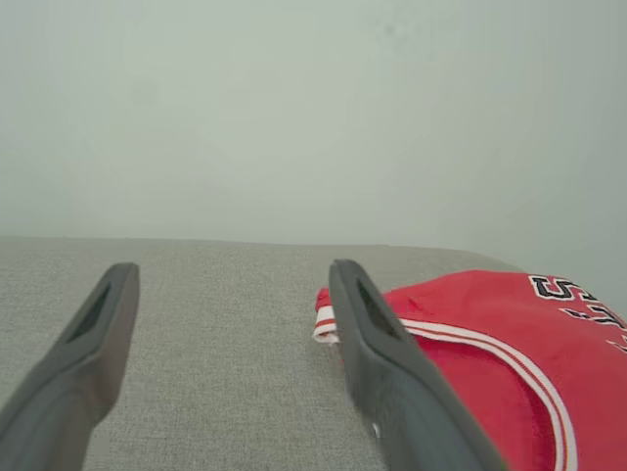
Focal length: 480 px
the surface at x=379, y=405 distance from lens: 84 mm
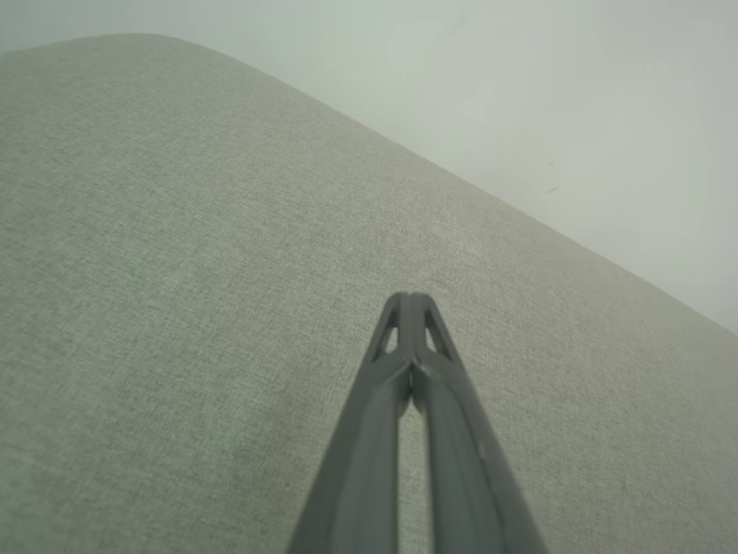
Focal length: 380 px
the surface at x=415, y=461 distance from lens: 171 mm
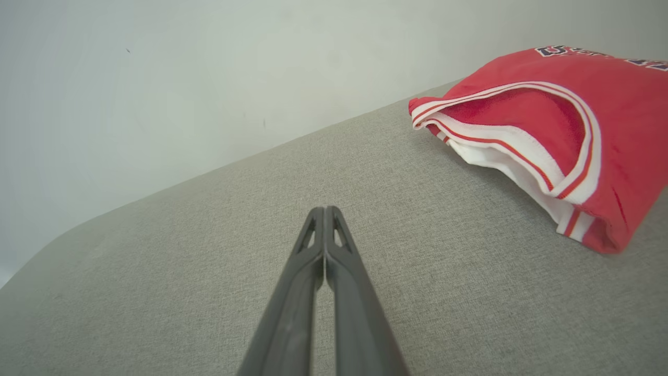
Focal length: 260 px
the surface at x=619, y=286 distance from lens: 139 mm
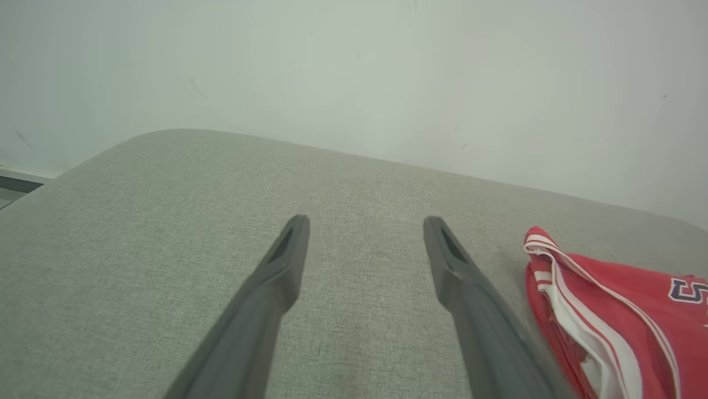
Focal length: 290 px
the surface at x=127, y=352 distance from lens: 161 mm
